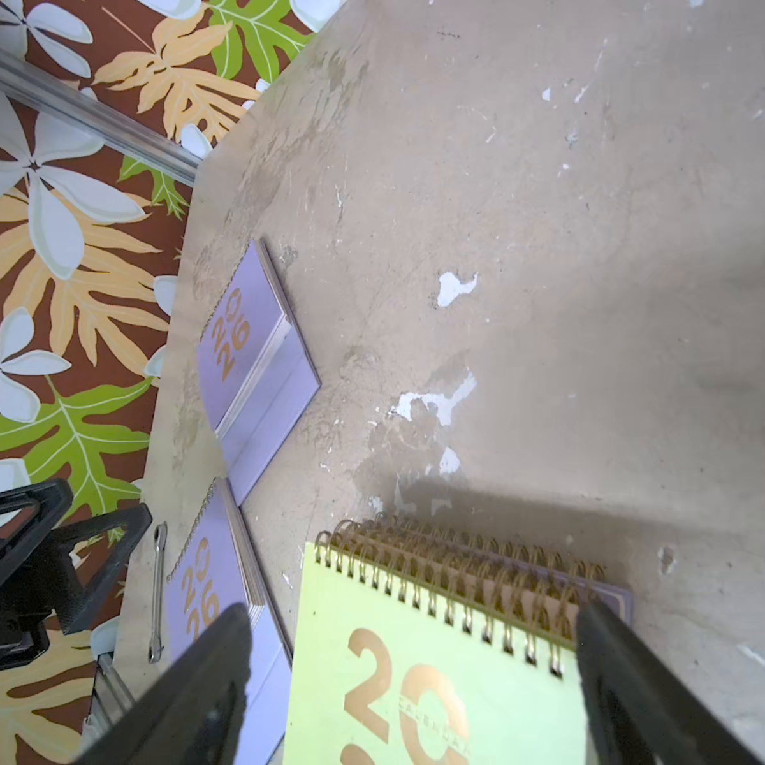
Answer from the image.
the lime green calendar at (433, 670) forward distance from tips along the approach axis: 3cm
gripper-frame vertical shift to the lime green calendar at (433, 670): down 7cm
